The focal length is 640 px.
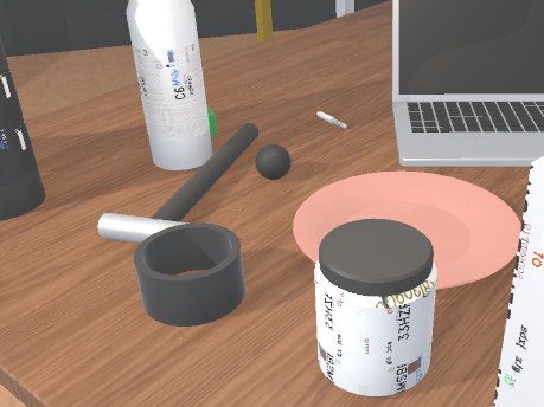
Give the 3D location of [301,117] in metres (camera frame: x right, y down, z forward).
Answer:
(0.045, -0.126, 0.953)

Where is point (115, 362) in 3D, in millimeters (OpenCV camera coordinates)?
(-123, 127, 523)

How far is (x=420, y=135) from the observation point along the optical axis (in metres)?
0.844

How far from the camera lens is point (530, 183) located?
0.319 m

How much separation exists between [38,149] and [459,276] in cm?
60.2

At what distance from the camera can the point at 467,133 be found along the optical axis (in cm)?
84.2

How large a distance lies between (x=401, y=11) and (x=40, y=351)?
2.266ft

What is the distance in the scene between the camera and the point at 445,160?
2.555 feet

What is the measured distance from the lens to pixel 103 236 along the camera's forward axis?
26.73 inches

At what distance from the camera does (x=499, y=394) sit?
1.282ft

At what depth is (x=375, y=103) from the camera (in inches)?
38.87

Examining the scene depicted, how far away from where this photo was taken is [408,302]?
42.1cm

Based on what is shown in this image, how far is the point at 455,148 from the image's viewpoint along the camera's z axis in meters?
0.802

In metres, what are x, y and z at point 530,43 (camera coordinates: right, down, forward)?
(0.382, -0.238, 0.929)
